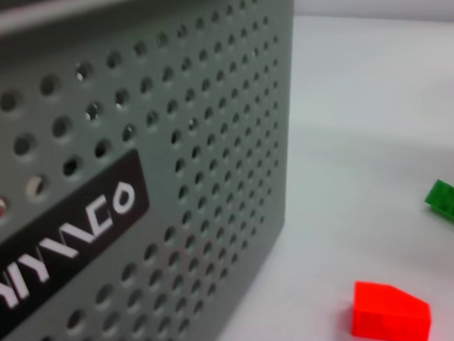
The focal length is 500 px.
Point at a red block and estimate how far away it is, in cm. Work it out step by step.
Pixel: (388, 313)
Edges: (354, 308), (430, 318)
Size in the image = sqrt((430 - 354)^2 + (318 - 308)^2) = 77 px
Physical size ≈ 3.1 cm
Depth = focal length * physical size / size in the image = 500 * 3.1 / 77 = 20.1 cm
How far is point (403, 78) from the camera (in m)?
0.513
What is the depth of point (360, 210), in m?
0.310
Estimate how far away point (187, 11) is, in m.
0.148
